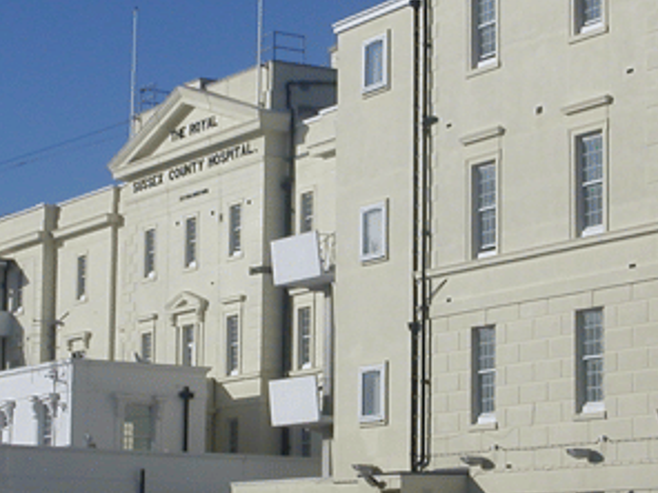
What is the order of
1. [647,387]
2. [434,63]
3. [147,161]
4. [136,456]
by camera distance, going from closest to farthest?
[647,387] < [434,63] < [136,456] < [147,161]

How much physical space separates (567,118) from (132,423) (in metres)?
23.8

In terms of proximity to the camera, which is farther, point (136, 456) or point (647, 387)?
point (136, 456)

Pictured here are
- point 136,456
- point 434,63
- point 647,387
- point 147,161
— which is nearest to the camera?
point 647,387

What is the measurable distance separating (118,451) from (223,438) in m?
8.30

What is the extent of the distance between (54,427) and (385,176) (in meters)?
17.2

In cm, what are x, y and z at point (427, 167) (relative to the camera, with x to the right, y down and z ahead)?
(230, -183, 4337)

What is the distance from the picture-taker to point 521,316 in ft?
131

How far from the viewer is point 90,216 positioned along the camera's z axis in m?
68.1

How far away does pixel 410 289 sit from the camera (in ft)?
145

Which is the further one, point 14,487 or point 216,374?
point 216,374

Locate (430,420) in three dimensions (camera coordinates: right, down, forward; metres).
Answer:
(2.32, 4.00, 42.71)

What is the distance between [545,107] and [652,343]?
610 cm

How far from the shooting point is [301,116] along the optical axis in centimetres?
5802

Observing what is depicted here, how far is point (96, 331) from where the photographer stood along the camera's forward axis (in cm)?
6770

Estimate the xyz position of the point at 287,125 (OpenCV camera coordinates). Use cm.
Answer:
(-127, -373, 5764)

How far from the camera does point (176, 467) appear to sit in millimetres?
52901

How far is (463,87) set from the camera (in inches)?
1670

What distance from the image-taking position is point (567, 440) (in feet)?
125

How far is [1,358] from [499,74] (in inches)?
1464

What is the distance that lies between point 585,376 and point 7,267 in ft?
132

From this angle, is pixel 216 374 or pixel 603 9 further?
pixel 216 374

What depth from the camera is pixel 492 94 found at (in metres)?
41.4
